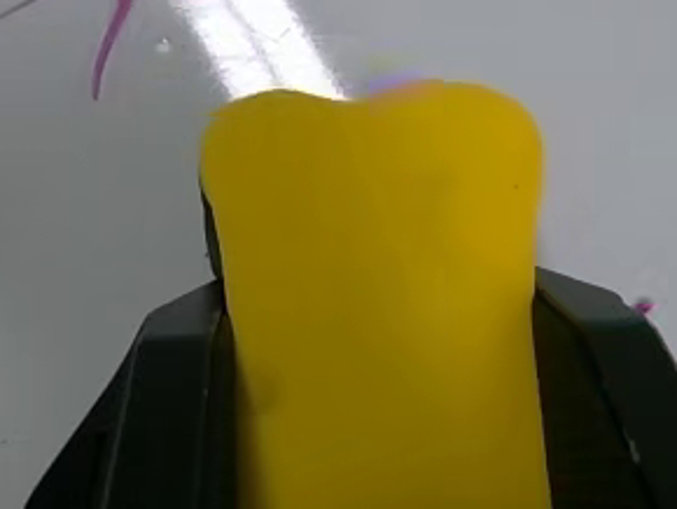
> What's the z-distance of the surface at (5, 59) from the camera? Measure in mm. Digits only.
140
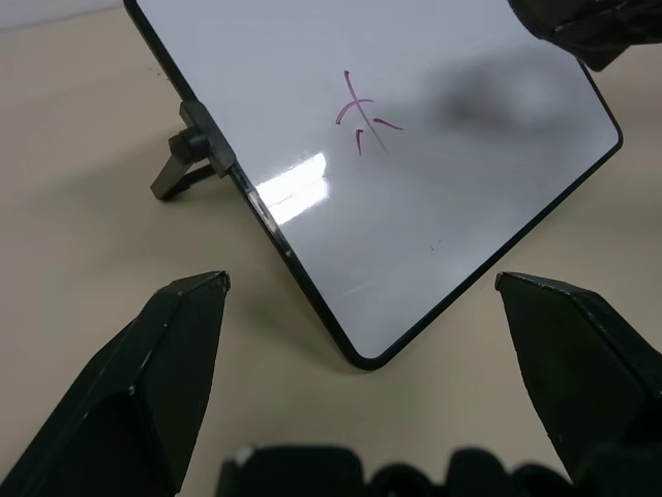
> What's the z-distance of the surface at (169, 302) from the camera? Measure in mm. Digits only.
74
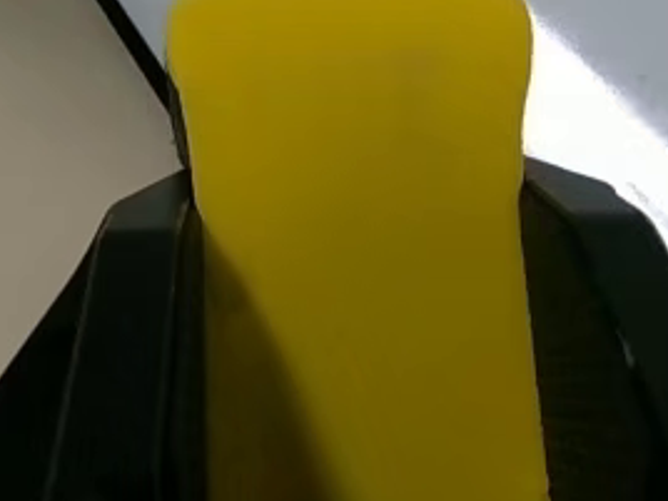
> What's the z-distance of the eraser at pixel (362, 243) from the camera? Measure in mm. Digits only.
87
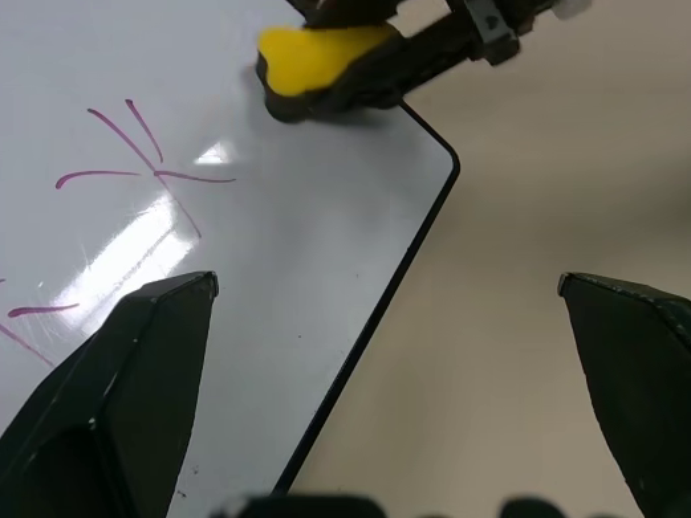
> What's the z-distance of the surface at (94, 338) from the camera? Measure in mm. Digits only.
70
